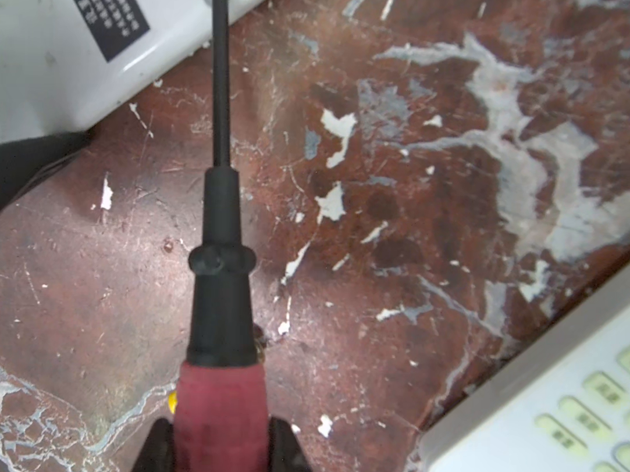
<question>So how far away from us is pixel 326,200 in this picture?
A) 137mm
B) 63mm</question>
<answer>A) 137mm</answer>
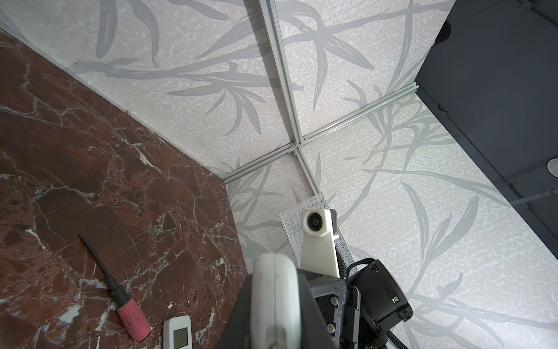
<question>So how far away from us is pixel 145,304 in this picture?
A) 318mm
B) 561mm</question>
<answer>A) 318mm</answer>
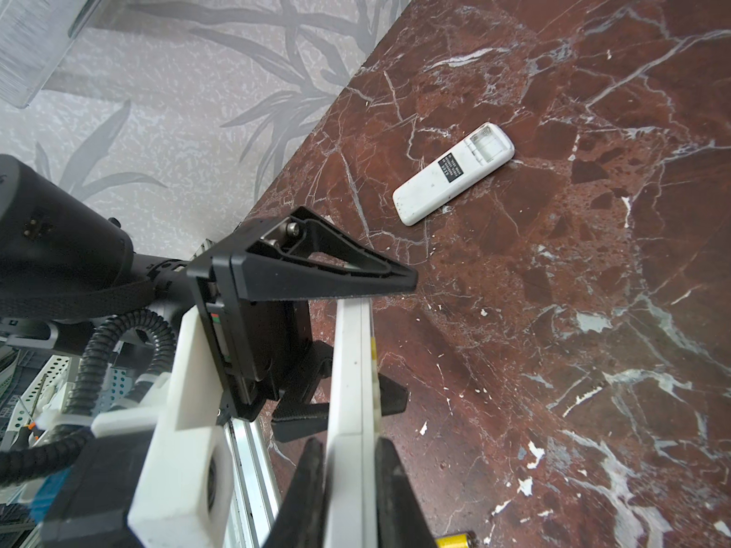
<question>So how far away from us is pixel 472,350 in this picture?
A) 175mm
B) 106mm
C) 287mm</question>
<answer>C) 287mm</answer>
